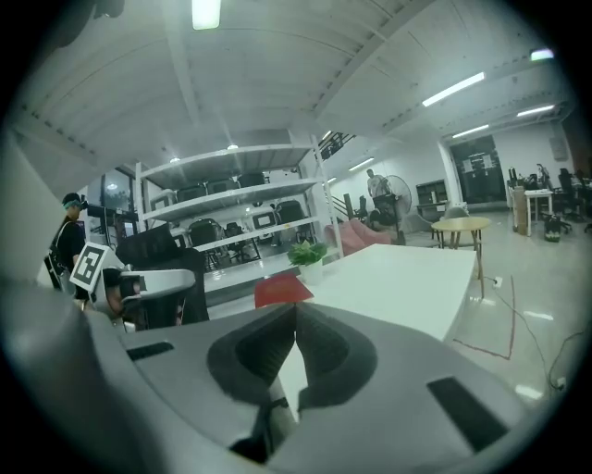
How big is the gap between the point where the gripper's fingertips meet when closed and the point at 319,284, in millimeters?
480

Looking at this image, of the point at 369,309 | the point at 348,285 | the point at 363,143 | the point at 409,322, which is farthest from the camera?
the point at 363,143

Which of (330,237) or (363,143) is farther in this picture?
(363,143)

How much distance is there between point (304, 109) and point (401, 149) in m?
3.281

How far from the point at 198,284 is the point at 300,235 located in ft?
13.312

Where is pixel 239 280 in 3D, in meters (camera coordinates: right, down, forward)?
(-0.520, 0.432, 1.215)

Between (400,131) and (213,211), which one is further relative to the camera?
(400,131)

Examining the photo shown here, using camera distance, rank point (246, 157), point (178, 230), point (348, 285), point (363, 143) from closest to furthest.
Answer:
point (348, 285), point (178, 230), point (246, 157), point (363, 143)

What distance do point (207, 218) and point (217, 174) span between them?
65.6cm

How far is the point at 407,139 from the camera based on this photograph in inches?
113.44

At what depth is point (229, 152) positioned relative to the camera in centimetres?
115.1

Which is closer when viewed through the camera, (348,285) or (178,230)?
(348,285)

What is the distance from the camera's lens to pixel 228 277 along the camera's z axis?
4.401ft

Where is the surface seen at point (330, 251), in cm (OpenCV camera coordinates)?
(42.3, 19.5, 159.9)

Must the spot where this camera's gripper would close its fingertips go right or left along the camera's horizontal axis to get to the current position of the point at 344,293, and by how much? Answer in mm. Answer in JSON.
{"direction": "right", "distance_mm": 177}

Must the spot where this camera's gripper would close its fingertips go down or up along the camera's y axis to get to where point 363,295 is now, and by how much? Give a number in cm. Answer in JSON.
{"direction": "down", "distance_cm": 13.9}

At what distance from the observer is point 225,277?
1340mm

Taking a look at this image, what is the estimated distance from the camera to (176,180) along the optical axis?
1.279 metres

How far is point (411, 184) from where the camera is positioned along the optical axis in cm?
328.9

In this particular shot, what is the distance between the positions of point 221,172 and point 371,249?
5.867 feet

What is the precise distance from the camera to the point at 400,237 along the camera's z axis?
1519 millimetres

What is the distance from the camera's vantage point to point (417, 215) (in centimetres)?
154.7

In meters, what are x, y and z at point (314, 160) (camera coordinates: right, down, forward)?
(0.305, -1.120, 1.944)

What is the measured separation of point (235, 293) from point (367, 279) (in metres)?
1.909

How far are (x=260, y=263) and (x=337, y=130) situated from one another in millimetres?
2678

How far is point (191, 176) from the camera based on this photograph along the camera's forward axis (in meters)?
1.339

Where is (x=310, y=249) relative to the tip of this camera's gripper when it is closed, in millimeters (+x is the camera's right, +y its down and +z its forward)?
(68, 5, 435)
